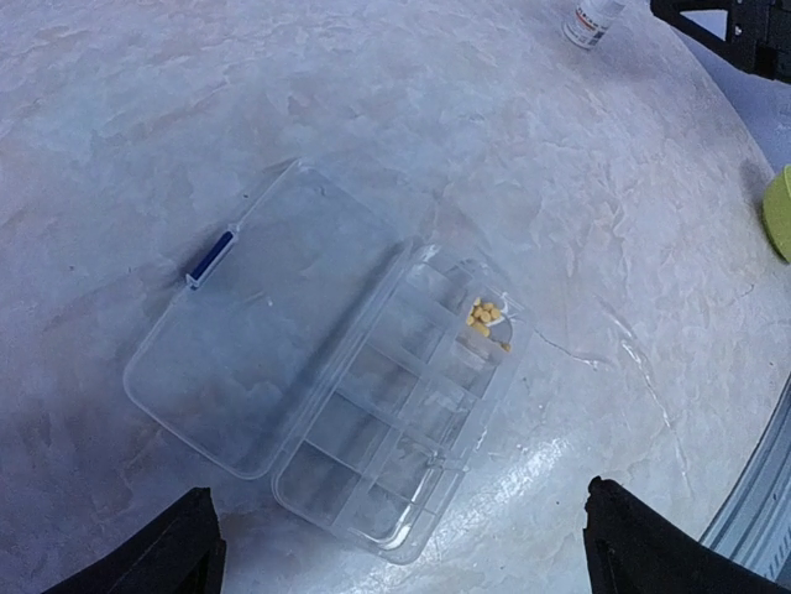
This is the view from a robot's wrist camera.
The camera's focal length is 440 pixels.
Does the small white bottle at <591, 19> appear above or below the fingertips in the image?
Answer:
Above.
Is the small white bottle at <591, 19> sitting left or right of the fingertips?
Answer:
Right.
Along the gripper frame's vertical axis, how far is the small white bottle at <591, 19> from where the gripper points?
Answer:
169 millimetres up.
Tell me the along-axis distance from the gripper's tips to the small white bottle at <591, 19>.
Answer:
300 millimetres.
